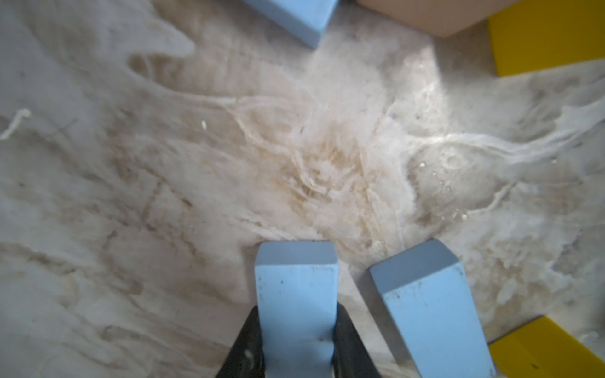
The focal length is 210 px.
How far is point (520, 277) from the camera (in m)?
0.090
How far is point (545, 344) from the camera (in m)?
0.090
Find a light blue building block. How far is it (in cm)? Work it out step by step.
Location: (421, 281)
Edge pixels: (402, 335), (473, 302)
Size in pixels = sqrt((473 - 402)^2 + (335 - 302)^2) = 78 px
Real size ≈ 2.8 cm
Distance = focal length * real size / size in pixels = 210 * 2.8 / 78 = 7.5 cm
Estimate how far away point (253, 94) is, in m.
0.067
